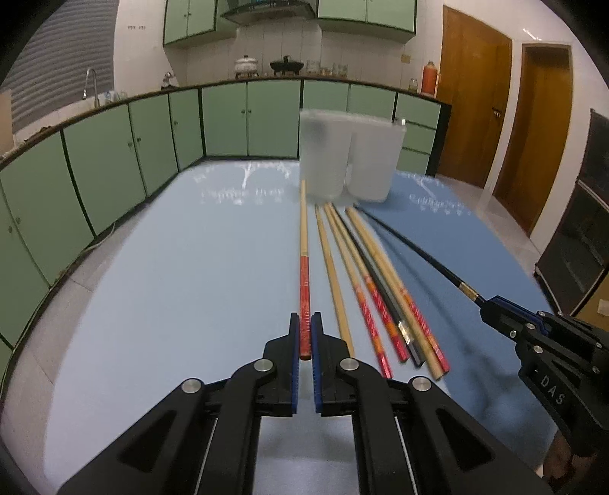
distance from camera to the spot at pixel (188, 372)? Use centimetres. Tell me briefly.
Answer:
The camera sees the spot at pixel (188, 372) at a depth of 13.6 centimetres.
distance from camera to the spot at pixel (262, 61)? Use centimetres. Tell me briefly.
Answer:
The camera sees the spot at pixel (262, 61) at a depth of 167.8 centimetres.
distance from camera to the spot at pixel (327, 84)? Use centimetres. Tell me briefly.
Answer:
The camera sees the spot at pixel (327, 84) at a depth of 140.0 centimetres.
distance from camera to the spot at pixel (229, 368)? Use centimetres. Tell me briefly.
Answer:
The camera sees the spot at pixel (229, 368) at a depth of 14.3 centimetres.
